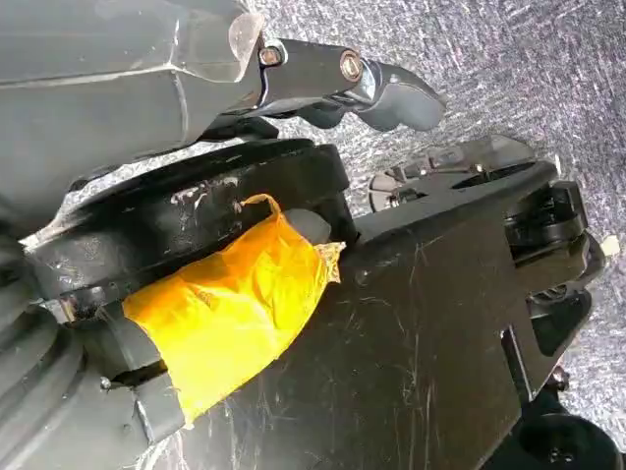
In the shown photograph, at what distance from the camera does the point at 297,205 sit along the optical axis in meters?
0.108

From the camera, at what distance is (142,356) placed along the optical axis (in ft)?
0.268

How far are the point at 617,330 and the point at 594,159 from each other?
154mm

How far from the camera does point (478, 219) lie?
136 mm

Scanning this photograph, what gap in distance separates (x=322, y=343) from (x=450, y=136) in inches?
13.63

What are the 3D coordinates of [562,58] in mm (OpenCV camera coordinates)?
(204, -144, 344)

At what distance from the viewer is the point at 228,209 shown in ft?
0.317

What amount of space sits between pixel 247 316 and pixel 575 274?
0.417 feet

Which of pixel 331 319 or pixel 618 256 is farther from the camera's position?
pixel 618 256

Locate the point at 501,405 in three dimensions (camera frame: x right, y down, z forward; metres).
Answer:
(0.061, 0.055, 0.135)

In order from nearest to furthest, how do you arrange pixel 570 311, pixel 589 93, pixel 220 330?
1. pixel 220 330
2. pixel 570 311
3. pixel 589 93

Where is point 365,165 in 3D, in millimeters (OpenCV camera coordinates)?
(55, -73, 453)

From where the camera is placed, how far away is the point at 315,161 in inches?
4.40

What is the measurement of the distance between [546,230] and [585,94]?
25.0 centimetres

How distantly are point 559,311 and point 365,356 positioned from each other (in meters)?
0.109

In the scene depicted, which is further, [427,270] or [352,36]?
[352,36]

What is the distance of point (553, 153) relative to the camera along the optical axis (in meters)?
0.364

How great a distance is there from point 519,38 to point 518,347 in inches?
12.27

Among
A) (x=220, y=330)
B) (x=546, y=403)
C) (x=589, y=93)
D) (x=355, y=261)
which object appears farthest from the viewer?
(x=589, y=93)

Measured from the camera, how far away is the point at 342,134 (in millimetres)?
456

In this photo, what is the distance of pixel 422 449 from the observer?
0.383 ft

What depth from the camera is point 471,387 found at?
0.421 feet

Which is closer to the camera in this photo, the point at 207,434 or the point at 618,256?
the point at 207,434
